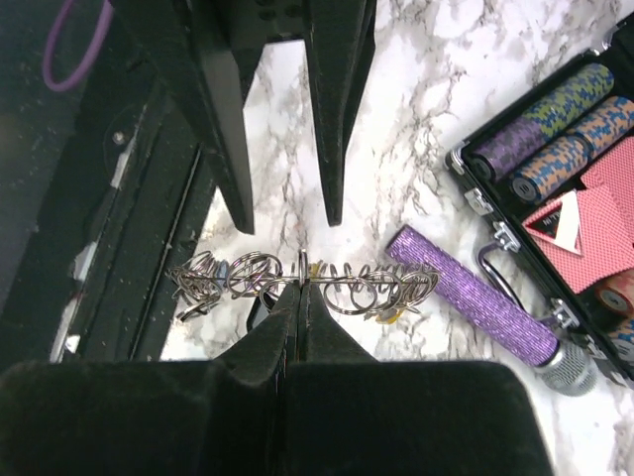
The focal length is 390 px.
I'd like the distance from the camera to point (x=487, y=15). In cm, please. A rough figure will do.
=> roughly 45 centimetres
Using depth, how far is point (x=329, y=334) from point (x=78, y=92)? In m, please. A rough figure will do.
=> roughly 0.43 metres
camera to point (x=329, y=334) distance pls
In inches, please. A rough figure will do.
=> roughly 4 inches
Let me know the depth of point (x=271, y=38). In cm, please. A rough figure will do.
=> roughly 16 centimetres
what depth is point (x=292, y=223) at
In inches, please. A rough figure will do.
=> roughly 16 inches
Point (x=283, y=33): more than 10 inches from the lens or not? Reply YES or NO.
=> NO
